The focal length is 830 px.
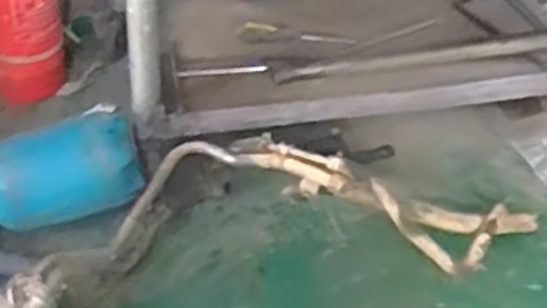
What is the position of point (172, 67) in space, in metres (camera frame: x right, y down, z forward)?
(-0.135, -0.116, 1.103)

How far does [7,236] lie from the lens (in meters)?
1.046

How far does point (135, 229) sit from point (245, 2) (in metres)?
0.324

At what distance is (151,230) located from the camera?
106.0 centimetres

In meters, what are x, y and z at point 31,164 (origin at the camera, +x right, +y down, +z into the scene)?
(-0.322, 0.015, 1.071)

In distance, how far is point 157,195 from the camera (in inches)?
42.85

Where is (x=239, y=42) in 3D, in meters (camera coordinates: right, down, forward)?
(-0.046, -0.149, 1.107)

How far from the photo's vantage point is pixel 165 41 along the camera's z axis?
1.079 m

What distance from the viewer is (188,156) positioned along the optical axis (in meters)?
1.090

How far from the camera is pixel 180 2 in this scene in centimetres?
104.8

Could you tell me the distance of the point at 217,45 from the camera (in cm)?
110.5

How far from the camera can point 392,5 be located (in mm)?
1154

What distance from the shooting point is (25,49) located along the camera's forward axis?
1349mm
